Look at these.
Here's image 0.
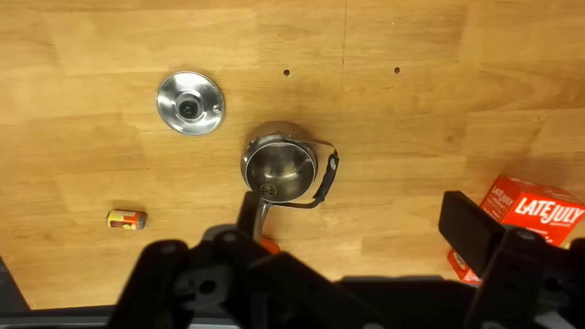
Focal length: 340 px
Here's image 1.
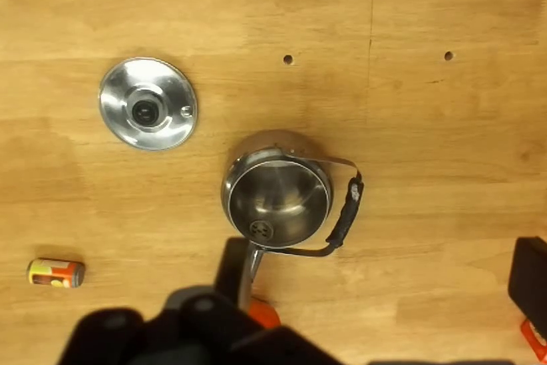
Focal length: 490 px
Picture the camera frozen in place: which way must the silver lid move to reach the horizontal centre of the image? Right.
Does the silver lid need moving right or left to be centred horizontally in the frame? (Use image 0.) Right.
